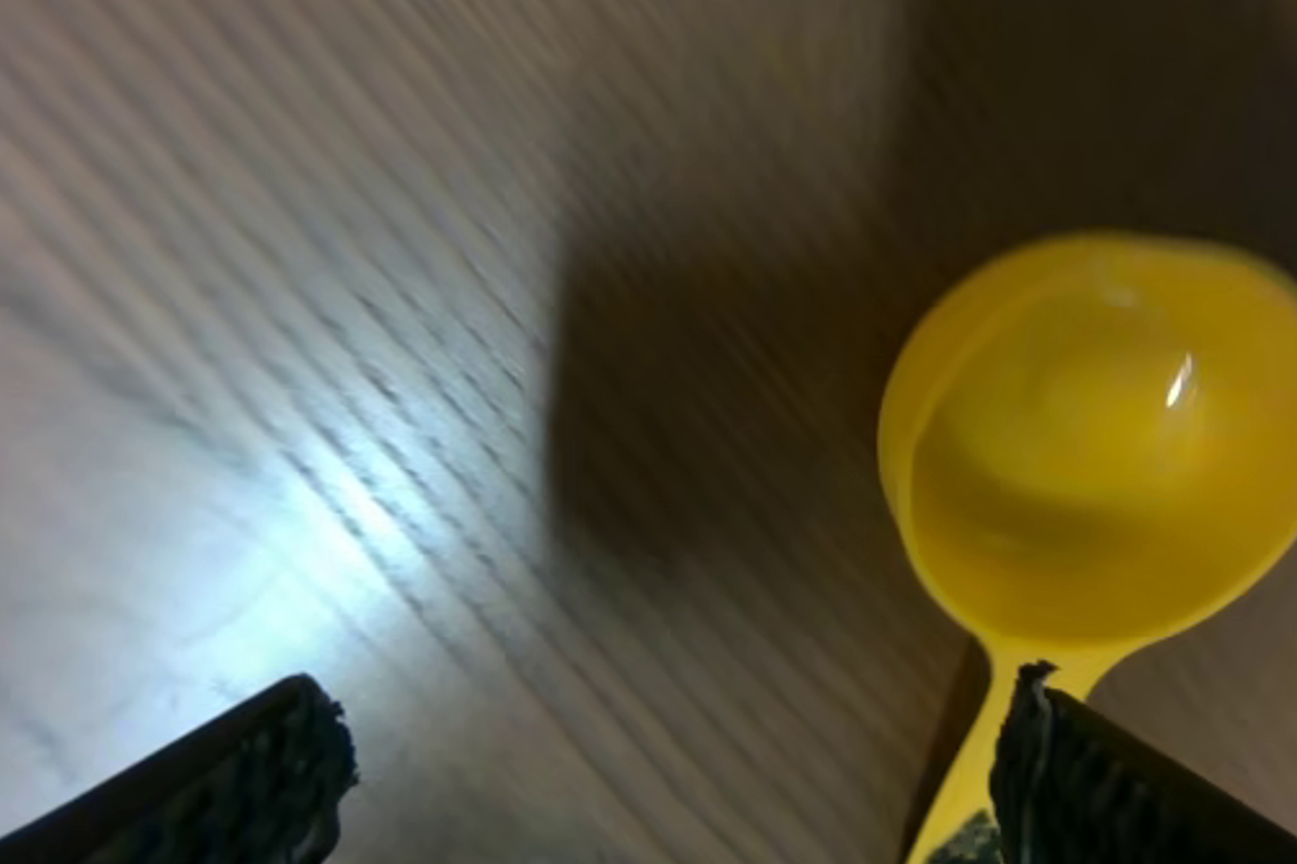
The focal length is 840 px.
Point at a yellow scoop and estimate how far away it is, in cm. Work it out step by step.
Position in the image: (1115, 403)
Edges: (893, 374), (1143, 645)
Size in the image = sqrt((1143 - 893)^2 + (645 - 374)^2) = 369 px
Physical size ≈ 6.1 cm
Depth = focal length * physical size / size in the image = 840 * 6.1 / 369 = 13.9 cm
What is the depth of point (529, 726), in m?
0.164
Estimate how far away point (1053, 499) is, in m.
0.148
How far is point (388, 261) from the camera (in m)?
0.142
